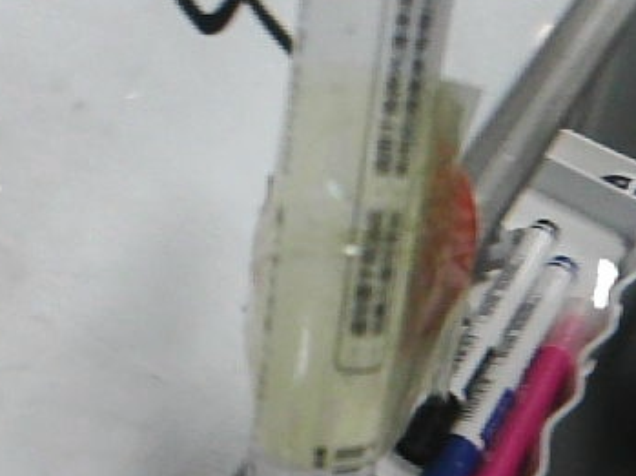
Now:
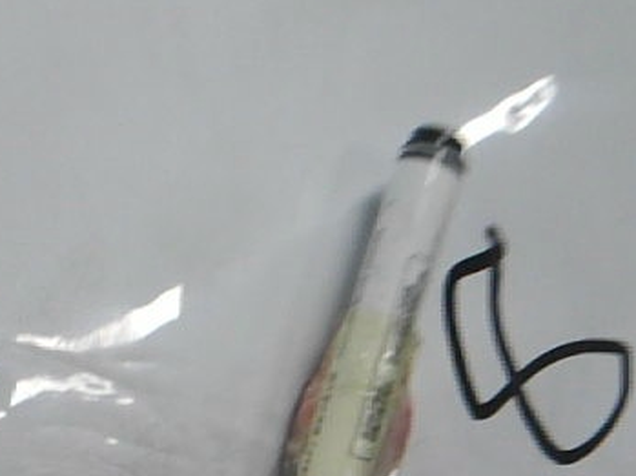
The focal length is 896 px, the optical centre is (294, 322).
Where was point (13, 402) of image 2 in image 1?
out of view
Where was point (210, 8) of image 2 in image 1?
out of view
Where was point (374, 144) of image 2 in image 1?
out of view
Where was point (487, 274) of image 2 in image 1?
out of view
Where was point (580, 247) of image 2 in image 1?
out of view
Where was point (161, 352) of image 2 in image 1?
out of view
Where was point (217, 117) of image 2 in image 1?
out of view
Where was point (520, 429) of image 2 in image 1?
[264, 42]
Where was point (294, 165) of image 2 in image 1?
out of view
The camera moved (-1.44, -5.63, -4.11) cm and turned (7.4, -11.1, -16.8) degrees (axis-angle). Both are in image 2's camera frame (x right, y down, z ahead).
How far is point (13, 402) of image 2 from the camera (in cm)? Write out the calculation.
Same point in image 1: out of view, so can't triangulate
Estimated depth ≈ 17.4 cm
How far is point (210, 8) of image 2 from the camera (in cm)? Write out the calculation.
Same point in image 1: out of view, so can't triangulate
Estimated depth ≈ 18.9 cm
